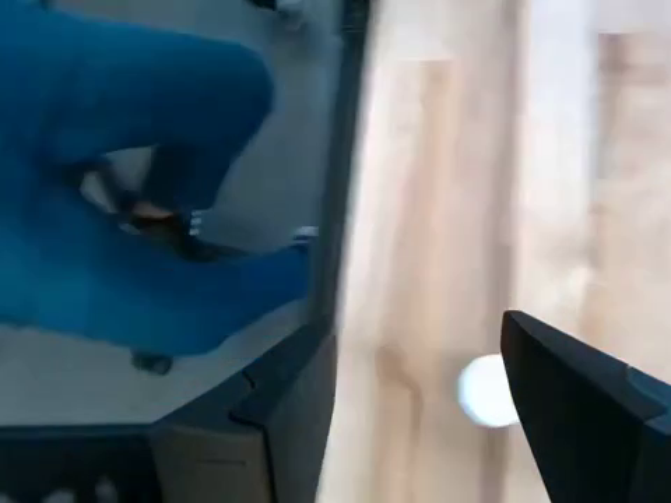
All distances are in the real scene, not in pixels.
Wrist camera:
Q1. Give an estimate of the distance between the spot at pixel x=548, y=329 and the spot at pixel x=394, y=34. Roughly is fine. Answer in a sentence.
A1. It comes to 25 cm.

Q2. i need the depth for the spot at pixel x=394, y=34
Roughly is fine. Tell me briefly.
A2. Somewhere near 29 cm.

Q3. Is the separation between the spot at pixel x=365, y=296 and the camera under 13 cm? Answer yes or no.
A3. No.

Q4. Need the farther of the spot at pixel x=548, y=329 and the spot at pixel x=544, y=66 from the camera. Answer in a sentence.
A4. The farther one is the spot at pixel x=544, y=66.

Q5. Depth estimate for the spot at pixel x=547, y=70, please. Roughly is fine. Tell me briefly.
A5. Maybe 25 cm.

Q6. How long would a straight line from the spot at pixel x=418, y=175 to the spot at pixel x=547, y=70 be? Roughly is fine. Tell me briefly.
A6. Approximately 10 cm.

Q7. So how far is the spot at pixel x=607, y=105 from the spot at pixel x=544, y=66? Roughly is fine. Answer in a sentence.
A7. It's about 4 cm.

